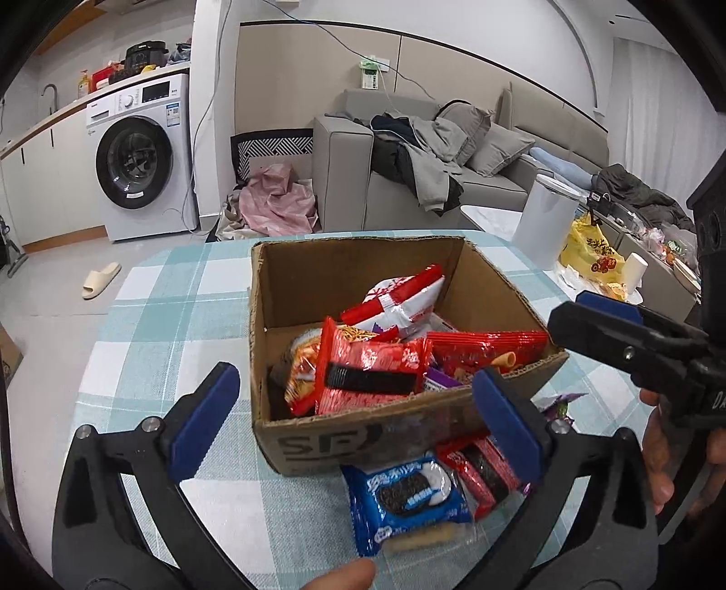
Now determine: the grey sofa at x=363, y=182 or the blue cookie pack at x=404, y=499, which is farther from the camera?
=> the grey sofa
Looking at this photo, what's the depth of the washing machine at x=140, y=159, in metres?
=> approximately 1.076 m
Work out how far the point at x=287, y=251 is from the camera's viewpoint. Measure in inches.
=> approximately 9.2 in
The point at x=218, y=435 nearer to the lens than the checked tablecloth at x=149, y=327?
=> yes
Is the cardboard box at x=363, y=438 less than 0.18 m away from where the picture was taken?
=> yes
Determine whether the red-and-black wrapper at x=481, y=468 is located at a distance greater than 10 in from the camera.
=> no
